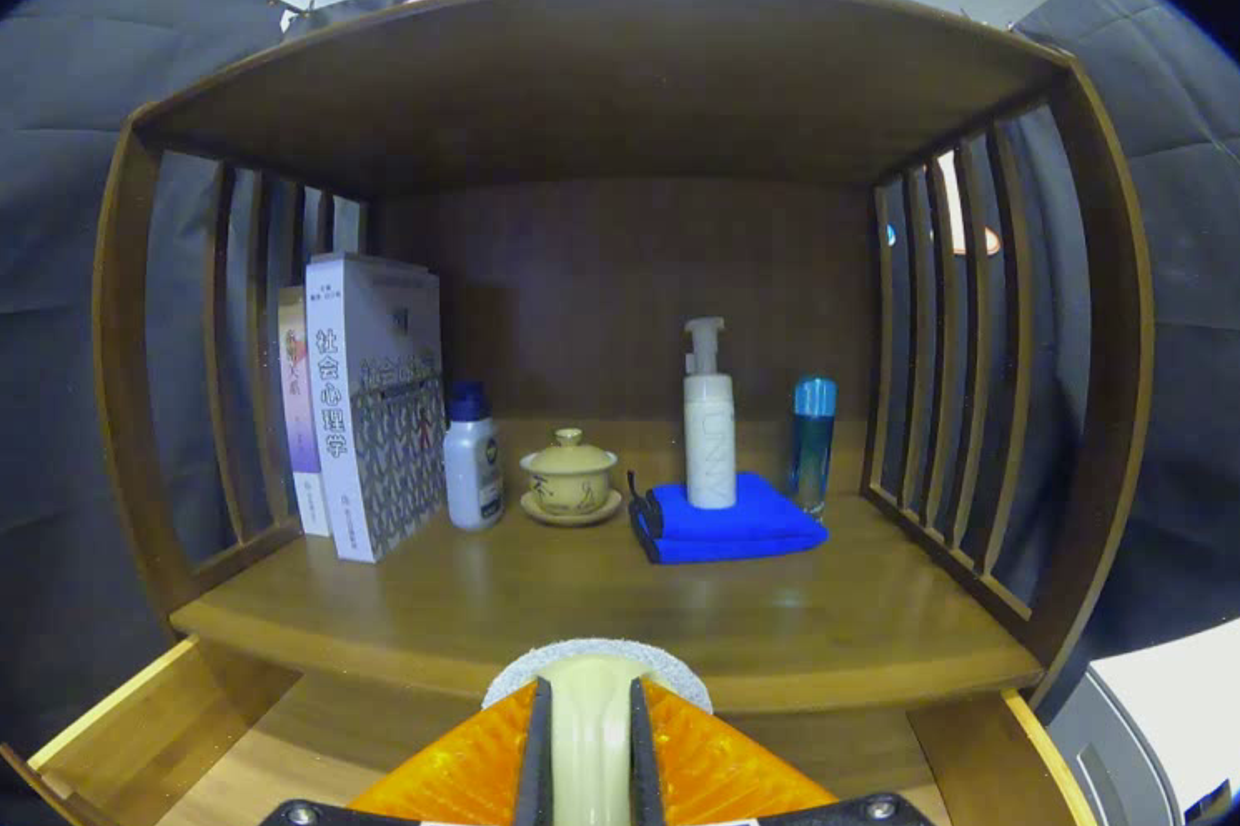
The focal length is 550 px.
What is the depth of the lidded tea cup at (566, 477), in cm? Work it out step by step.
Actual span ≈ 7.2 cm
Opposite edges: (525, 477), (613, 477)
Span in pixels = 613 - 525 = 88 px
Depth = focal length · actual span / span in pixels = 550 · 7.2 / 88 = 45.0 cm
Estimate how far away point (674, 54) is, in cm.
22.1
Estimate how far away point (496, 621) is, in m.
0.30
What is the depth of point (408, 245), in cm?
51.8
